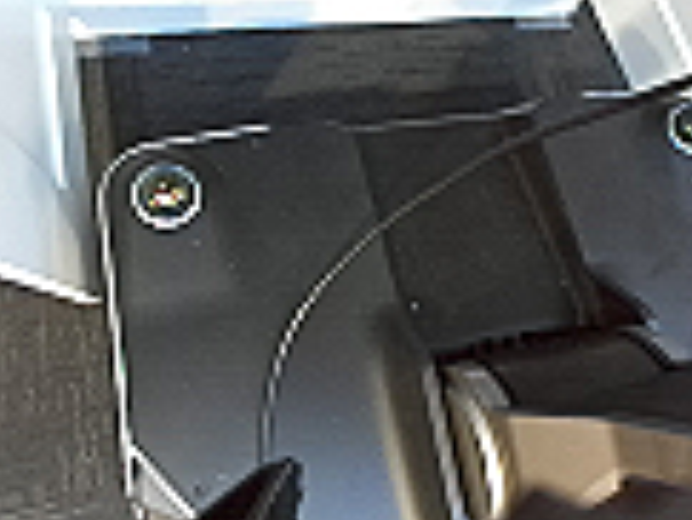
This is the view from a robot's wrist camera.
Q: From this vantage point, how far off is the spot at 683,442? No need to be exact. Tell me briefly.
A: It's roughly 21 centimetres from the lens.
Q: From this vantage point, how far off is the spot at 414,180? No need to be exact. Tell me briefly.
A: It's roughly 52 centimetres from the lens.
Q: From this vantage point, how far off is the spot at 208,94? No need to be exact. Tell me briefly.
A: It's roughly 72 centimetres from the lens.
